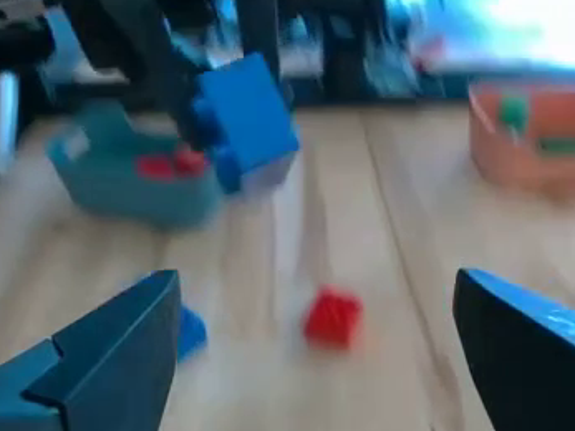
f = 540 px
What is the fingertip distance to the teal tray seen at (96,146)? ~0.443 m
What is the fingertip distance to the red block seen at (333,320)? ~0.245 m
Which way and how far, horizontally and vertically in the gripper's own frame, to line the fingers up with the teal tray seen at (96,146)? left 0.184 m, then down 0.069 m
